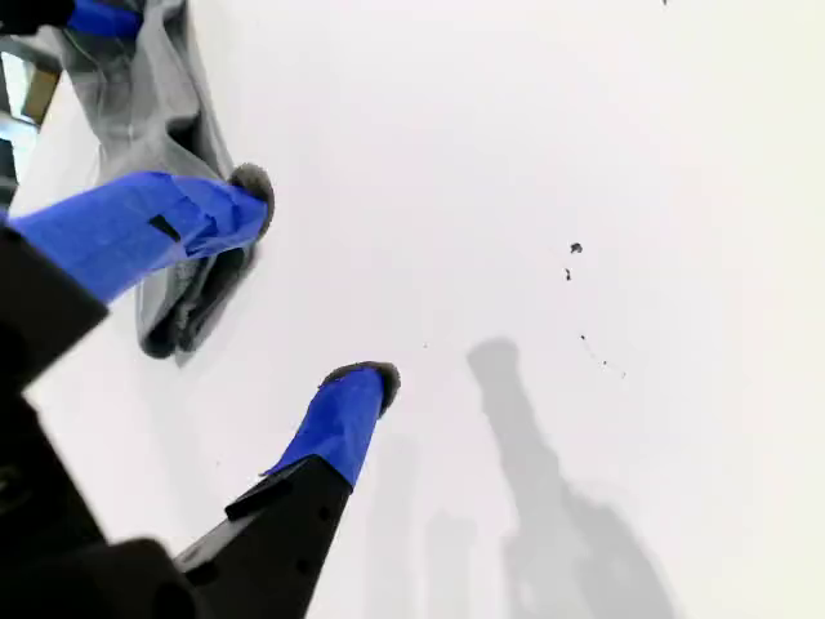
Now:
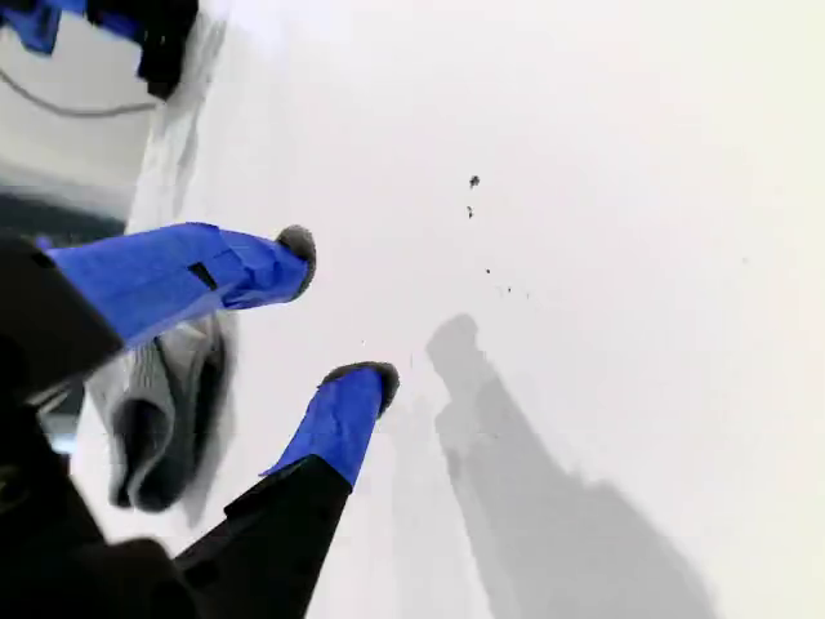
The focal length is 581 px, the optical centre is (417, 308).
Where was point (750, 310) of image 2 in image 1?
out of view
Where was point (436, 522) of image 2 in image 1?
[540, 564]
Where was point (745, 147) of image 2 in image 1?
out of view
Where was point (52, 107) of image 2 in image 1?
out of view
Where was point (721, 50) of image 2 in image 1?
out of view
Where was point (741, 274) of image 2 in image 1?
out of view
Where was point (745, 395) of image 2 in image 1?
out of view
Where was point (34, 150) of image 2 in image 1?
out of view
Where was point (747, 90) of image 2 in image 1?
out of view
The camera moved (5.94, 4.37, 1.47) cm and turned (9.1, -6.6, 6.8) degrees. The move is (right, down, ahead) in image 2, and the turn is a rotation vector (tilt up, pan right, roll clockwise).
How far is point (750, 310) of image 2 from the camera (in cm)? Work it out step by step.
In image 1: out of view, so can't triangulate
Depth ≈ 9.2 cm
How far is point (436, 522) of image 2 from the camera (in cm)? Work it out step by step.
In image 1: (540, 564)
Lens distortion: small
Without the rotation = (540, 564) rotated by (-9.1, 6.6, -6.8) degrees = (666, 672)
Shift in x = 666 - 436 = 230 px
Pixels from centre = 666 - 417 = 249 px
Depth = (focal length × move right - pixels from centre × move ahead) / shift = (581 × 5.94 - 249 × 1.47) / 230 = (3451.14 - 366.03) / 230 = 3085.11 / 230 = 13.4 cm
